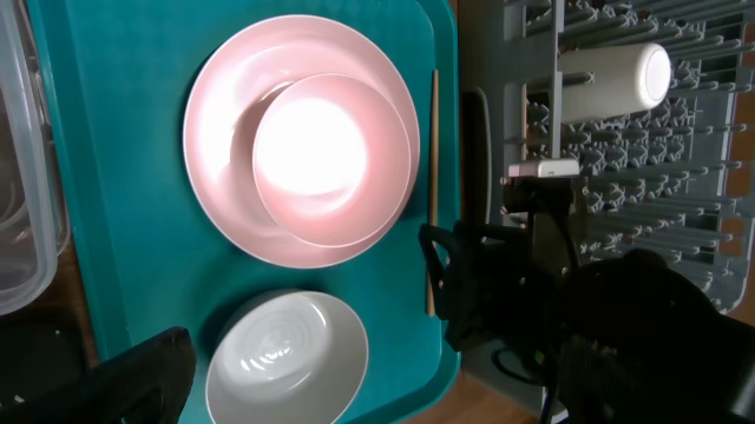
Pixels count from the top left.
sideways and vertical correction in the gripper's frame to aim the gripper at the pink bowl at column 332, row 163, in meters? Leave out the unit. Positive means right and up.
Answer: (-0.04, -0.03)
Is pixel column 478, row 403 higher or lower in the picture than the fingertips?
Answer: lower
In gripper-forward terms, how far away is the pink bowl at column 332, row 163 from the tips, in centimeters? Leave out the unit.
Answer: 23
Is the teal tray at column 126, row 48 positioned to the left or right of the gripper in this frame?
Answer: left
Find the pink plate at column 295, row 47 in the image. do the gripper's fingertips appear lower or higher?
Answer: lower
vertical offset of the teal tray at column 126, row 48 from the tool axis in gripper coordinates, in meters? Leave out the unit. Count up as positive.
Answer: 0.06
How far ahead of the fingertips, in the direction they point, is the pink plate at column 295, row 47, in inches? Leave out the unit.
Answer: 9
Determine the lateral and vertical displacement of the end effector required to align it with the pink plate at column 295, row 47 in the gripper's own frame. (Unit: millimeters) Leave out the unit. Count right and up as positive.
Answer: (-61, 58)
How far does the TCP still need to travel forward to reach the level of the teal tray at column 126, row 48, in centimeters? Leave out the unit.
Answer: 19
